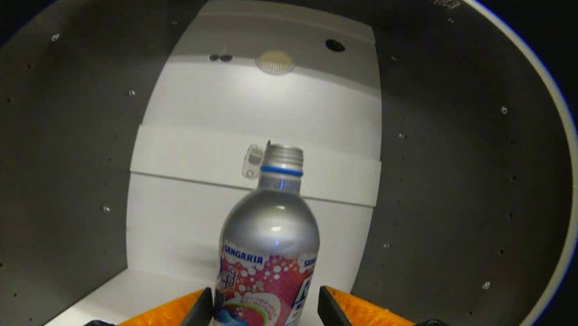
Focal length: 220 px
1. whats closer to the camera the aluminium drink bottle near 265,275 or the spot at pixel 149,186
The aluminium drink bottle near 265,275
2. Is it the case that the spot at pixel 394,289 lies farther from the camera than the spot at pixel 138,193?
No
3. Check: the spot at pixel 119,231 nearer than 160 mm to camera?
No
